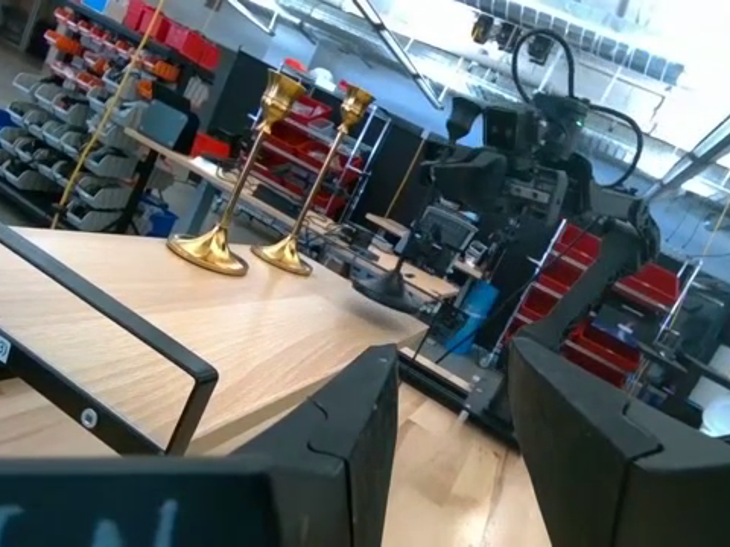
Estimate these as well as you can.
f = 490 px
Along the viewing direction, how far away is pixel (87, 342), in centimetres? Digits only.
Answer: 22.2
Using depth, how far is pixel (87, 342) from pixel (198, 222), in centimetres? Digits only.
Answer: 279.4
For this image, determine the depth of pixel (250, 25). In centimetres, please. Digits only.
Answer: 520.3
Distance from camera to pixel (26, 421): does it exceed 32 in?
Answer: No
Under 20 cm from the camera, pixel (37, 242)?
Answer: No
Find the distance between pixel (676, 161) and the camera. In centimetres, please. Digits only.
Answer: 376.9
